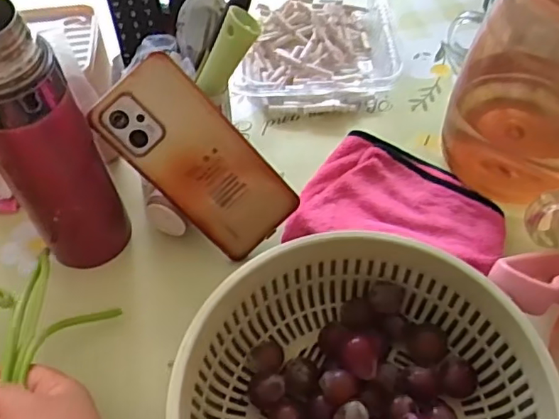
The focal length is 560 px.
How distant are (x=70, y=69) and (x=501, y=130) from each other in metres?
0.375

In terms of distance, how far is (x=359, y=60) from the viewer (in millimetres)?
607

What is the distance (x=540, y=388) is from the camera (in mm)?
335

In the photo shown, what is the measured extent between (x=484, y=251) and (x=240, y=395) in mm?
222

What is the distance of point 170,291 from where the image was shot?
0.458m

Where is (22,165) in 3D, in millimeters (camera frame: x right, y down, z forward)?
(-170, -29, 375)

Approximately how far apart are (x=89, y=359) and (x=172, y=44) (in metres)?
0.240

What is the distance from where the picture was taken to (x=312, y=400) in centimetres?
38.3

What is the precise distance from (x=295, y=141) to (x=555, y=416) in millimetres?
330

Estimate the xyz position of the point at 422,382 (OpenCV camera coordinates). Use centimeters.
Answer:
(9.7, 11.7, 37.8)

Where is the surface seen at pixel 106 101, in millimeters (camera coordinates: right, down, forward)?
(-124, -77, 405)

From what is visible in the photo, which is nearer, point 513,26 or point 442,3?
point 513,26

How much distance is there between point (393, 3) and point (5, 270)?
1.720 ft

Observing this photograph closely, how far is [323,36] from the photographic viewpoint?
0.614 metres

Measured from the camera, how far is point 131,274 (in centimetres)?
46.7

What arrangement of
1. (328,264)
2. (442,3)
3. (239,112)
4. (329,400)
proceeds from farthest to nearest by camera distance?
(442,3) → (239,112) → (328,264) → (329,400)

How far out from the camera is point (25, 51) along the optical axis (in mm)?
322

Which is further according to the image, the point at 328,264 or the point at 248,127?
the point at 248,127

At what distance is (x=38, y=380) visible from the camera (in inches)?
14.42

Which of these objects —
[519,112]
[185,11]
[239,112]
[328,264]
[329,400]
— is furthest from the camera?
[239,112]

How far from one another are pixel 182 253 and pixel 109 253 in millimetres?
60

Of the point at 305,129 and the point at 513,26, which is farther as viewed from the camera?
the point at 305,129

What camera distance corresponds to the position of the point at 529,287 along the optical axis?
360mm
